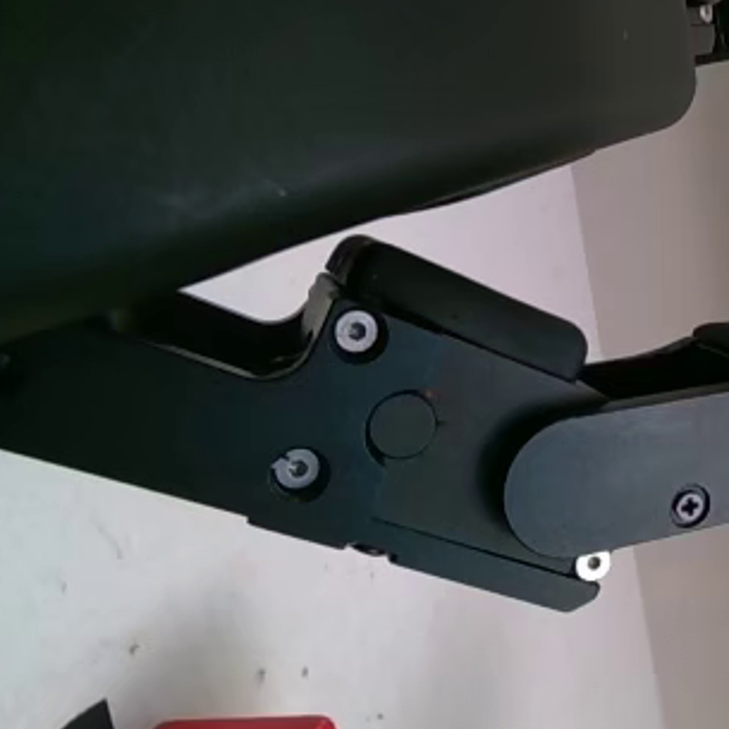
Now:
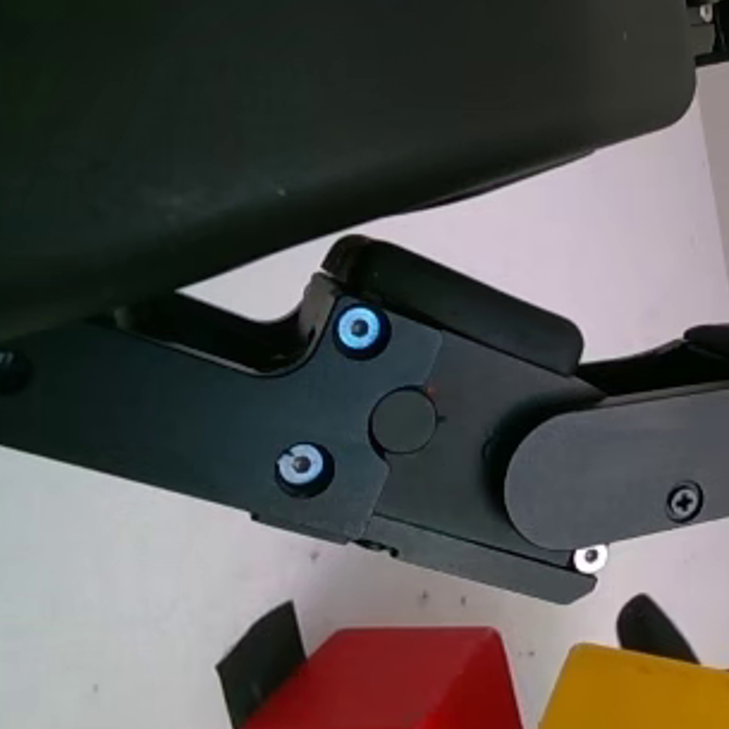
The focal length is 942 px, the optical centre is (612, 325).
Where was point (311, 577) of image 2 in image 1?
[129, 672]
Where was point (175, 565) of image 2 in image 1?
out of view
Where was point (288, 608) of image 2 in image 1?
[100, 708]
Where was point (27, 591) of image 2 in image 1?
out of view
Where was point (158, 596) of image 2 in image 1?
out of view
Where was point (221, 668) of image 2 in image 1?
out of view
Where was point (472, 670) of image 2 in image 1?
out of view
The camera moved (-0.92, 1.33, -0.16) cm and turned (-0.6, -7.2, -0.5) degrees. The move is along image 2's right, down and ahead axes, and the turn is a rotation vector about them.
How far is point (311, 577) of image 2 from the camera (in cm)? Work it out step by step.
Same point in image 1: (129, 672)
Lens distortion: small
Without the rotation = (129, 672) rotated by (0.6, 7.2, 0.5) degrees = (269, 639)
Shift in y = 639 − 577 = 62 px
Pixels from centre = 639 − 325 = 314 px
Depth = (focal length × move down − pixels from centre × move ahead) / shift = (942 × 1.33 − 314 × (-0.16)) / 62 = (1252.86 − (-50.24)) / 62 = 1303.1 / 62 = 21.0 cm
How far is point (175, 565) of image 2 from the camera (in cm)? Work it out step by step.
Same point in image 1: out of view, so can't triangulate
Estimated depth ≈ 17.6 cm
